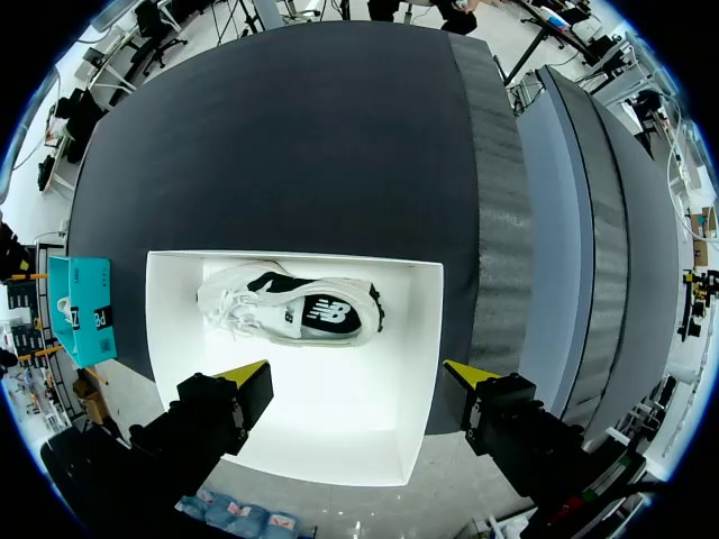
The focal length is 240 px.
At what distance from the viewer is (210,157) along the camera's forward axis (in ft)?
1.21

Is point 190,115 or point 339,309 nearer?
point 339,309

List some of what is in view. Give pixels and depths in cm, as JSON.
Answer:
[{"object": "white shoebox", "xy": [326, 422], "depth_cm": 36.7}]

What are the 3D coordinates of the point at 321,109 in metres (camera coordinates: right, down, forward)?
(-0.067, -0.310, 0.362)

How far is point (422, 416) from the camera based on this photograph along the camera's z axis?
0.23 meters

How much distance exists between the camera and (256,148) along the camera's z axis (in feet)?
1.20

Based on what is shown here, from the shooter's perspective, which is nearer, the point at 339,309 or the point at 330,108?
the point at 339,309

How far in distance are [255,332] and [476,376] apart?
0.912 ft

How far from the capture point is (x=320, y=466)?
0.894 feet

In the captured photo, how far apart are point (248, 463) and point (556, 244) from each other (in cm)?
68.5

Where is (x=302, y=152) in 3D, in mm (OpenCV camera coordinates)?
(-95, -213, 364)

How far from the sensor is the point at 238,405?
0.231ft

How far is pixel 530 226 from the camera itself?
356mm

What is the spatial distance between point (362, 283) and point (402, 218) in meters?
0.12

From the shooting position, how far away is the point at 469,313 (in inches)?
14.24

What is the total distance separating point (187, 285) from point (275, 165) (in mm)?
257

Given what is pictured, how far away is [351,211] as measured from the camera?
0.36m
